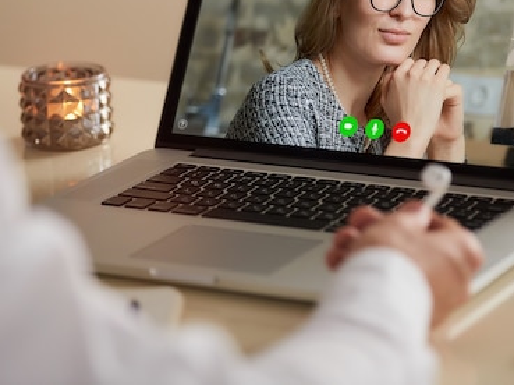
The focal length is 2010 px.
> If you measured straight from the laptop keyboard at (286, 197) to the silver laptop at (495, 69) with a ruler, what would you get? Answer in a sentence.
A straight line from the laptop keyboard at (286, 197) to the silver laptop at (495, 69) would be 0.6 ft long.
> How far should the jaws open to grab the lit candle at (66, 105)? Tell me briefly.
The lit candle at (66, 105) is approximately 0.2 ft in width.
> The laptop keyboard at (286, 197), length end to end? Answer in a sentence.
The object referred to as the laptop keyboard at (286, 197) is roughly 0.9 ft long.
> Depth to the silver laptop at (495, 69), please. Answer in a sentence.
Seen from the camera, the silver laptop at (495, 69) lies at a depth of 4.6 ft.
